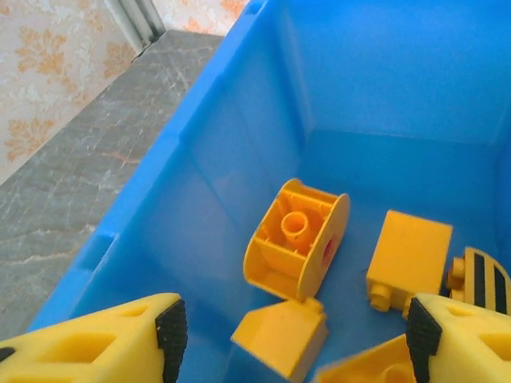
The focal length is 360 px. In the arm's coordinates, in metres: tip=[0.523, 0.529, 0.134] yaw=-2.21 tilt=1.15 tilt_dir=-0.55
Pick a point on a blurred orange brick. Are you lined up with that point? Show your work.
Blurred orange brick: pixel (373, 379)
Where the gripper would land if lowered vertically: (329, 365)
Offset right in the image ≈ 0.018 m
Offset up in the image ≈ -0.005 m
Image right, in the arm's axes = (cos(yaw), sin(yaw)) = (cos(-2.21), sin(-2.21)) = (-0.597, -0.803)
Image up, in the arm's axes = (-sin(yaw), cos(yaw)) = (0.803, -0.597)
Move = offset right × image right + offset up × image up = 0.018 × (-0.597, -0.803) + (-0.005) × (0.803, -0.597) = (-0.015, -0.011) m
Target = tip + move = (0.523, 0.529) + (-0.015, -0.011) = (0.508, 0.518) m
Distance to move = √((-0.015)² + (-0.011)²) = 0.019 m
Lined up (within 0.02 m)? 0.019 < 0.02, so yes
